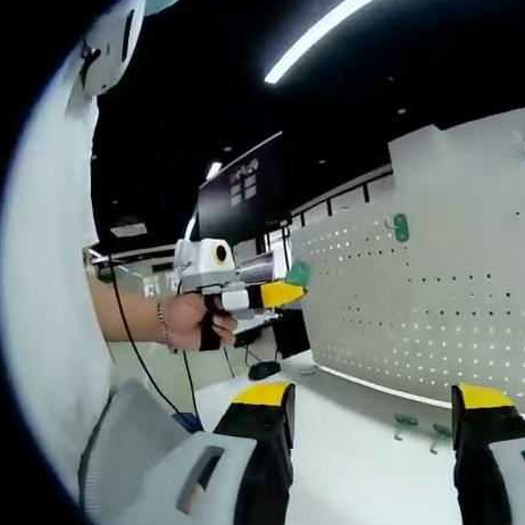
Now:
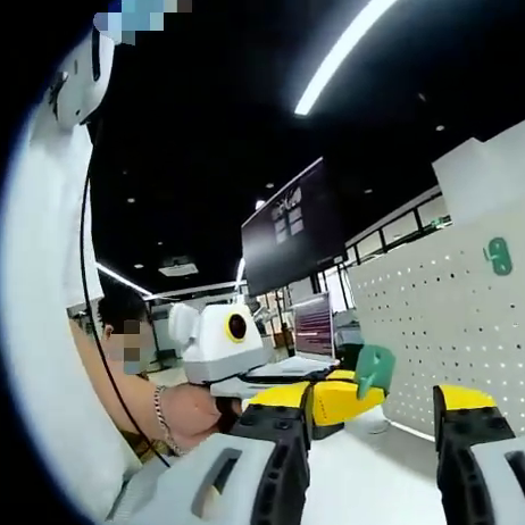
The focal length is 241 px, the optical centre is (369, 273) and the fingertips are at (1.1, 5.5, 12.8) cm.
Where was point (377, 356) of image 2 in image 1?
[301, 268]
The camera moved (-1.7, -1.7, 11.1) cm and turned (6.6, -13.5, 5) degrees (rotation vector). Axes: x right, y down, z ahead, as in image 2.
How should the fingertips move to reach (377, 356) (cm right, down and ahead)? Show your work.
Same point in image 1: (301, 268)
Lens distortion: too large to triangulate
Estimated depth: about 13.8 cm
Right of the camera: about 0.5 cm
Down from the camera: about 5.0 cm
From the fingertips = (right, down, depth) - fingertips = (0.5, 5.0, 13.8) - (1.1, 5.5, 12.8) = (-0.6, -0.5, 1.0) cm
Would closing now pinch that exact spot? maybe
